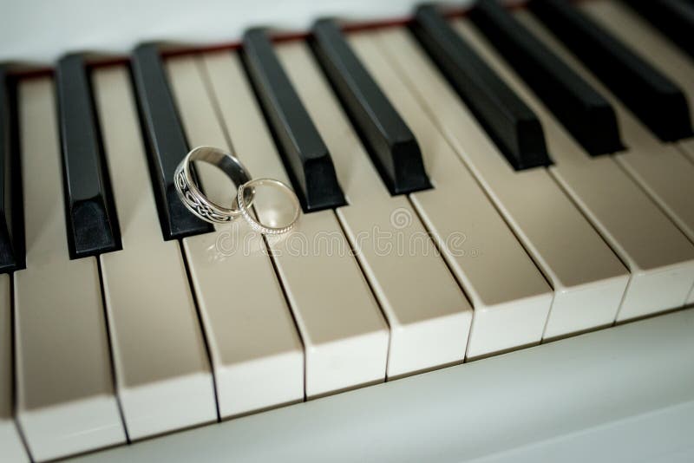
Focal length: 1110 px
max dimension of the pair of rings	1.6 inches.
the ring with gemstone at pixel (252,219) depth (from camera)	13.4 inches.
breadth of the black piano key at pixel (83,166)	0.5 inches.
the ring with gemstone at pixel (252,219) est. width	0.8 inches.
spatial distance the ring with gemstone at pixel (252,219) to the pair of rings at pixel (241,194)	0.4 inches.
